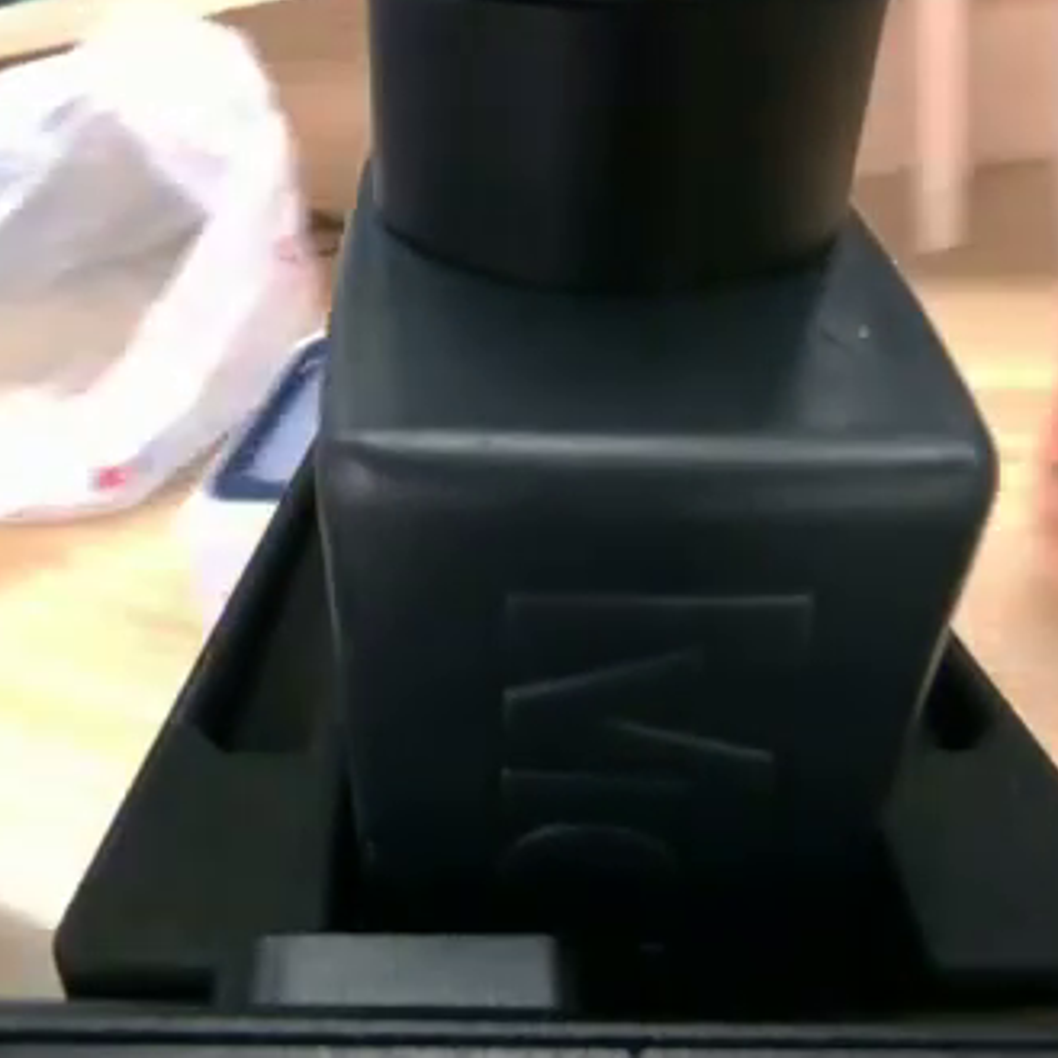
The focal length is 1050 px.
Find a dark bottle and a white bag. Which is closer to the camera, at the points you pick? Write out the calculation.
Dark bottle: pixel (654, 458), depth ~ 5.6 cm
White bag: pixel (30, 307), depth ~ 68.1 cm
Depths: 5.6 < 68.1
Answer: dark bottle
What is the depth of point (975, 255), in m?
0.460
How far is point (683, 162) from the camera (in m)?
0.062
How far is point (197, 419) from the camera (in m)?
0.465
